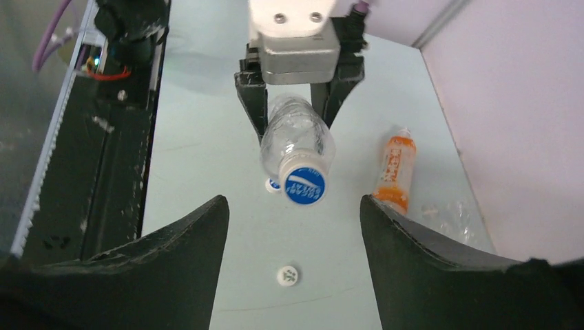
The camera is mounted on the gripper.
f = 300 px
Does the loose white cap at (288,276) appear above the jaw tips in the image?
No.
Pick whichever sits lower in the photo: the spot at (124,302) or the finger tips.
The spot at (124,302).
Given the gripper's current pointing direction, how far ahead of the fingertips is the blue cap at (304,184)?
2.4 centimetres.
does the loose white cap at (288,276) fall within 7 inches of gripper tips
No.
